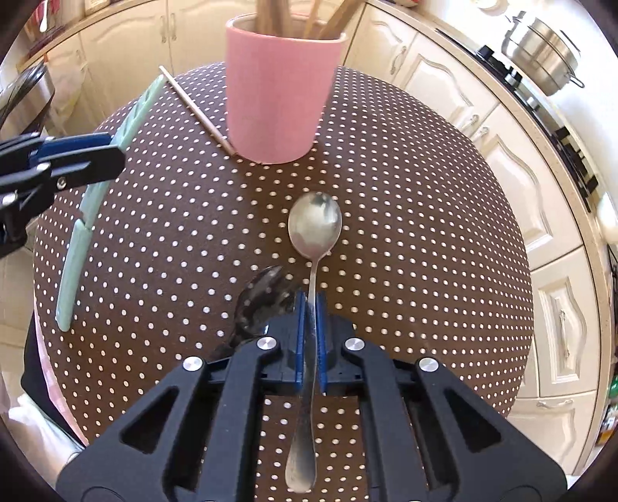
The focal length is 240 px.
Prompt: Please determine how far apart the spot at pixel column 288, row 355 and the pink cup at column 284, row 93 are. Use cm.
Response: 14.2

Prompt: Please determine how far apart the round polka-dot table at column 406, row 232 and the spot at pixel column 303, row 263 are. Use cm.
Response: 8.9

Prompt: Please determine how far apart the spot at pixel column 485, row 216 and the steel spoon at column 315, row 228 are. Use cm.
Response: 21.7

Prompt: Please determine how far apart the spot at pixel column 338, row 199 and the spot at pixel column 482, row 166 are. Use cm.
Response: 25.4

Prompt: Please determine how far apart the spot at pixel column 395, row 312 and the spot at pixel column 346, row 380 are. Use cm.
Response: 9.8

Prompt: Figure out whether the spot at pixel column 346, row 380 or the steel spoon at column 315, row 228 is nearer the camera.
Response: spot at pixel column 346, row 380

